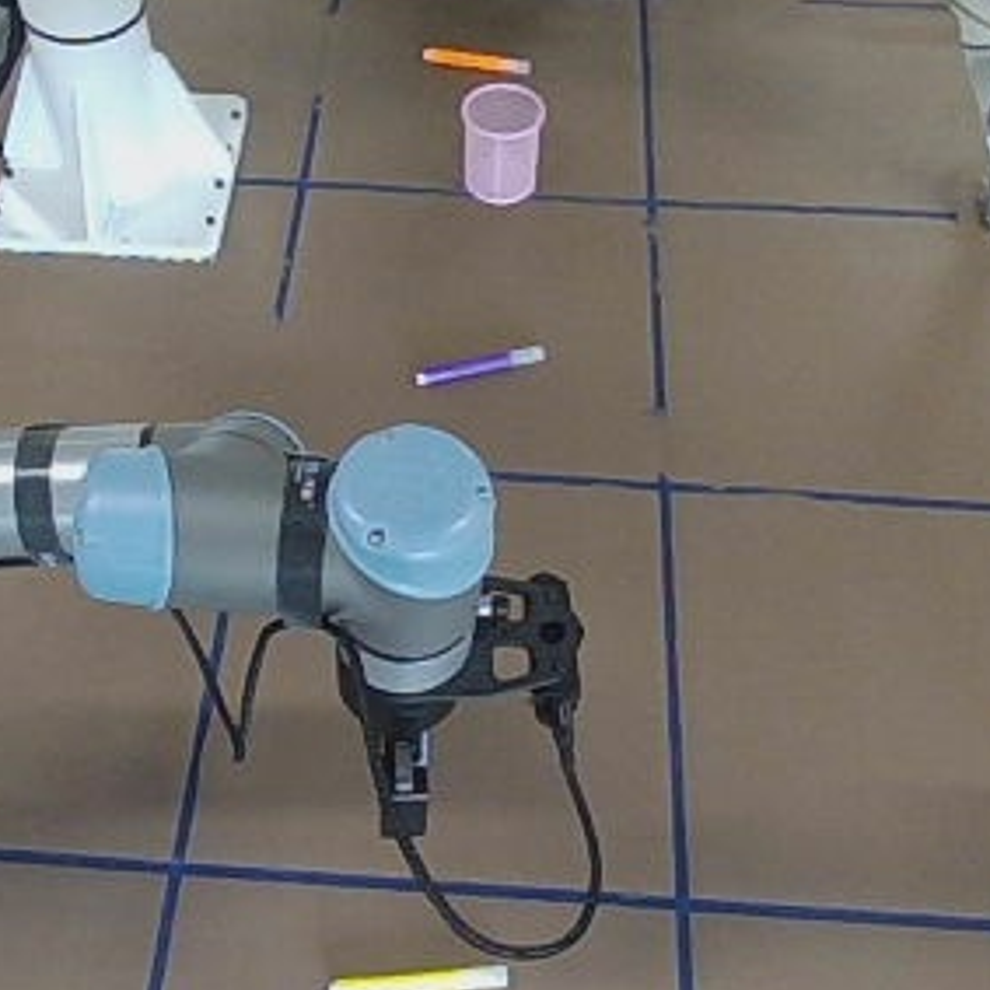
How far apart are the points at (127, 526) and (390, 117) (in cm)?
108.7
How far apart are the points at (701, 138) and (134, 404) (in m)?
0.744
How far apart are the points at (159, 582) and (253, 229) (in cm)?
91.8
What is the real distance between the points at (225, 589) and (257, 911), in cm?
49.3
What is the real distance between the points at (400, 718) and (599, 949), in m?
0.375
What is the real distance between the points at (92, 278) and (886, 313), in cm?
85.4
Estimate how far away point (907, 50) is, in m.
1.632
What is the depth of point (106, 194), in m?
1.400
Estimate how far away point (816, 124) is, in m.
1.556
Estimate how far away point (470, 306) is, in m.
1.377
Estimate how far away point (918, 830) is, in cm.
104.2
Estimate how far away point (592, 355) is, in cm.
133.6
